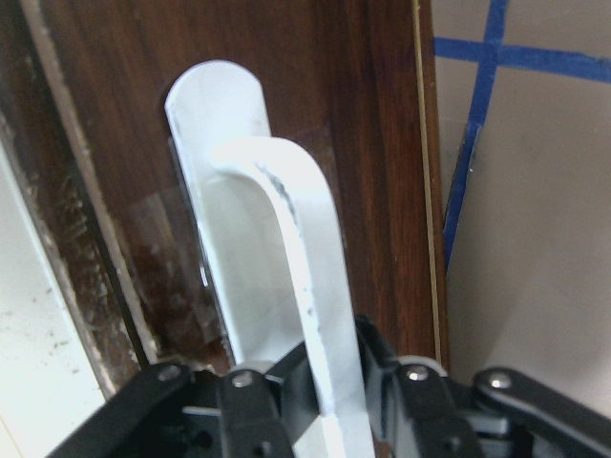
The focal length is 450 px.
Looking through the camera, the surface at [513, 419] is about 3.8in away.
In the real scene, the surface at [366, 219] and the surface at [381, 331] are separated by 3.9in, point to point.
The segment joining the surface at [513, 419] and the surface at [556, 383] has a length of 7.8in.
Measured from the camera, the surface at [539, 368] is 10.5in away.
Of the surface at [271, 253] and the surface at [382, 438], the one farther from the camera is the surface at [271, 253].
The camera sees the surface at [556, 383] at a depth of 10.3in.
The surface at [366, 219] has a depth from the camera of 9.0in.
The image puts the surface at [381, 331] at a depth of 5.4in.
